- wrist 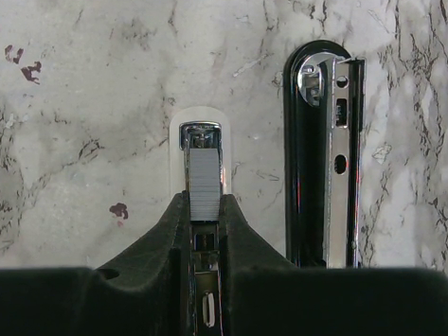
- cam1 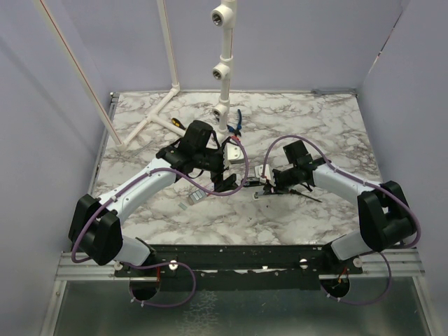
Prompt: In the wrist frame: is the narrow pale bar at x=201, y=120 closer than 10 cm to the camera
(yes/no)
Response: No.

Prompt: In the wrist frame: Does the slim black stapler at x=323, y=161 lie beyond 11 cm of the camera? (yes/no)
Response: Yes.

